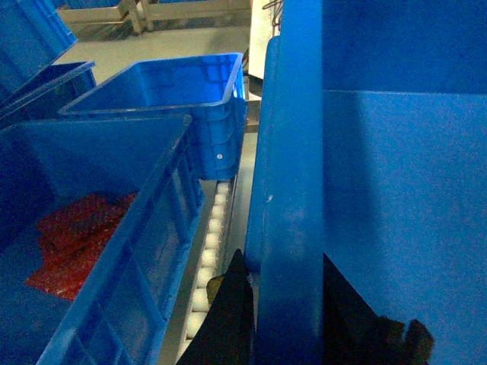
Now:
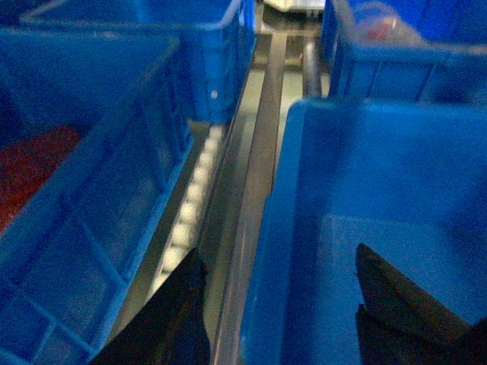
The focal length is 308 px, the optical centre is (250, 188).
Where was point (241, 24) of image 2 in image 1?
[235, 97]
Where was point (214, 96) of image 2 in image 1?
[219, 158]
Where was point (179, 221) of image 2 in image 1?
[201, 266]
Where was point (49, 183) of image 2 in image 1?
[116, 234]
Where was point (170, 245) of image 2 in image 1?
[196, 287]
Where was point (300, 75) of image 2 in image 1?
hidden
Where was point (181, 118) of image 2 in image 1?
[195, 178]
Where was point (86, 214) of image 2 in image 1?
[138, 258]
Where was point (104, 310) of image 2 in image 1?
[150, 345]
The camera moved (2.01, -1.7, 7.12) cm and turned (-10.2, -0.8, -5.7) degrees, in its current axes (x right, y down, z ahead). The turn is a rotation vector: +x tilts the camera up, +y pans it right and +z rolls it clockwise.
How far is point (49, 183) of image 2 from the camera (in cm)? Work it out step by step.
Match in image 1: (116, 234)
Lens distortion: small
Corrected for the turn = (116, 234) rotated by (10.2, 0.8, 5.7) degrees = (121, 166)
Parallax in x = 121 − 49 = 72 px
Pixels from centre = 121 − 250 = -129 px
Depth = (focal length × move right − pixels from centre × move ahead) / parallax = (308 × 2.01 − (-129) × 7.12) / 72 = (619.08 − (-918.48)) / 72 = 1537.56 / 72 = 21.4 cm
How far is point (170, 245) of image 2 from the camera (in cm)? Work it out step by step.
Match in image 1: (196, 287)
Lens distortion: small
Corrected for the turn = (196, 287) rotated by (10.2, 0.8, 5.7) degrees = (196, 224)
Parallax in x = 196 − 170 = 26 px
Pixels from centre = 196 − 250 = -54 px
Depth = (focal length × move right − pixels from centre × move ahead) / parallax = (308 × 2.01 − (-54) × 7.12) / 26 = (619.08 − (-384.48)) / 26 = 1003.56 / 26 = 38.6 cm
